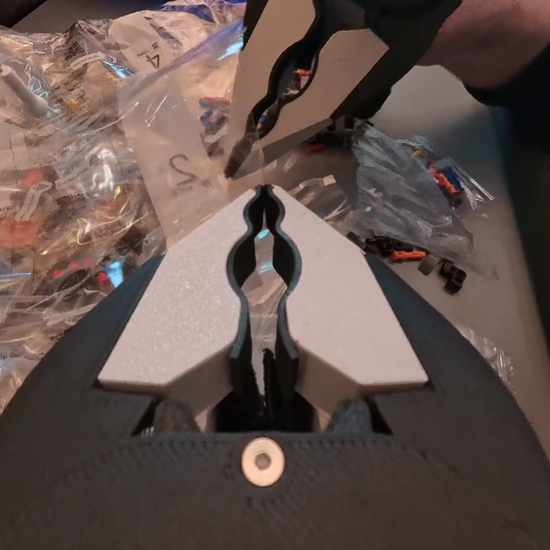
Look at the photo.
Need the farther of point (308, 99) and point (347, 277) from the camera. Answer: point (308, 99)
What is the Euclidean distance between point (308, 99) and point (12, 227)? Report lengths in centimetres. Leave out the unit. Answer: 18.9
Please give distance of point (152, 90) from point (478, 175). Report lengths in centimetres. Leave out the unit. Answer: 27.7
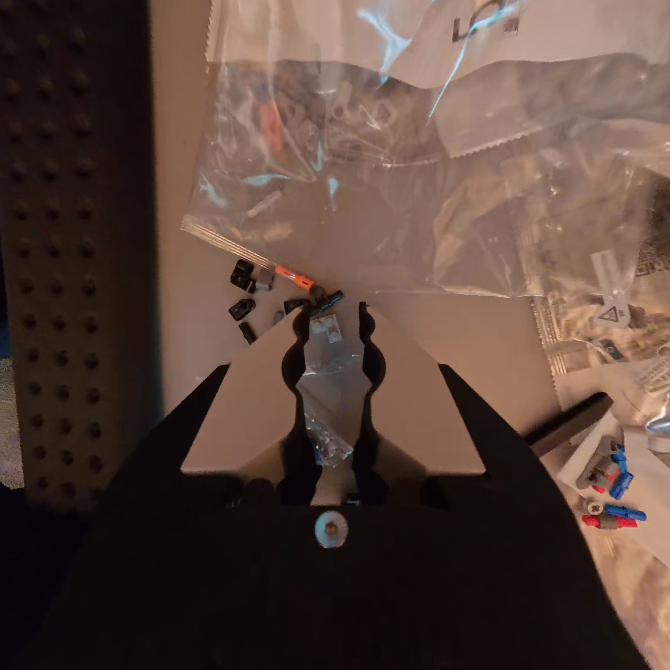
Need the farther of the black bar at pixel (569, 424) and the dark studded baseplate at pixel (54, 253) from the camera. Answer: dark studded baseplate
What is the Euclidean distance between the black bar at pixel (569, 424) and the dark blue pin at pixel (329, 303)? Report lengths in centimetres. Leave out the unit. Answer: 14.1
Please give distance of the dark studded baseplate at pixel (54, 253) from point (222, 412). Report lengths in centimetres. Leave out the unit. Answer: 17.9
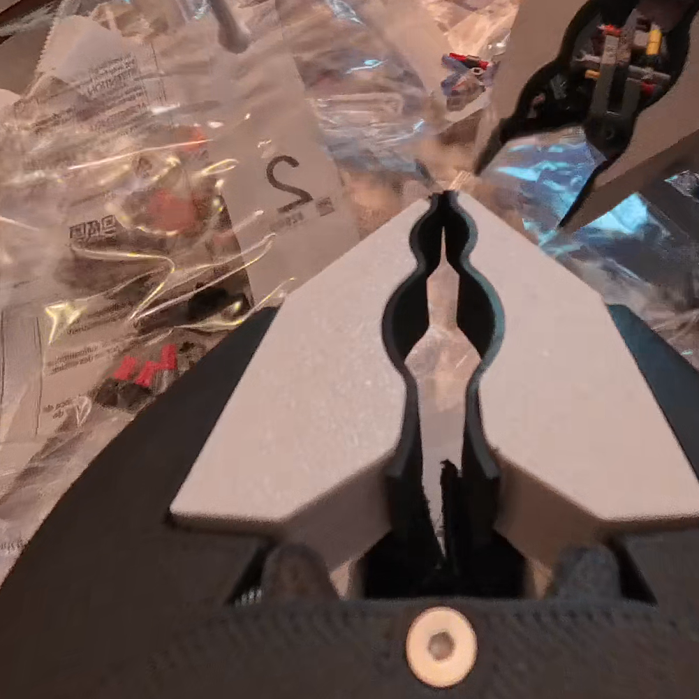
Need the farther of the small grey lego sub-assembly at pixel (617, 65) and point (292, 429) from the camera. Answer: small grey lego sub-assembly at pixel (617, 65)
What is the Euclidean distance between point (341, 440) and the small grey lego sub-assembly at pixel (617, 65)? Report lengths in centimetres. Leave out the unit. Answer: 29.0
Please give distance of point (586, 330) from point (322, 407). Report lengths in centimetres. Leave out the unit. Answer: 4.2
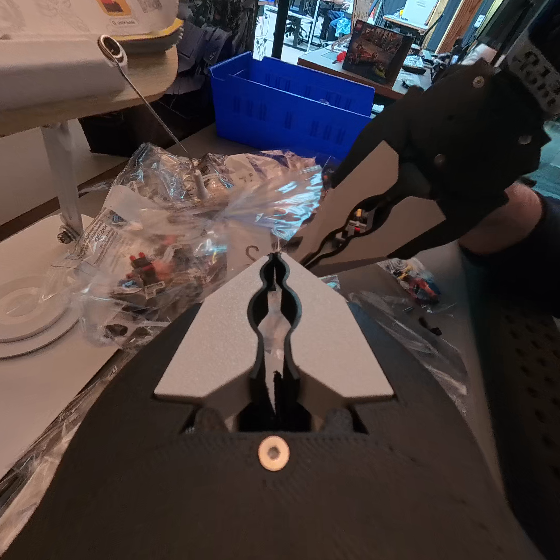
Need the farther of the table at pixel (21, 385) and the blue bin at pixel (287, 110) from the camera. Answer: blue bin
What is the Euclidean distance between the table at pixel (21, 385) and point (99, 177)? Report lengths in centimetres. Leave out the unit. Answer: 27.7
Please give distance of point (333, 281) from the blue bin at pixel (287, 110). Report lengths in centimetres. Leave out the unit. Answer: 30.6
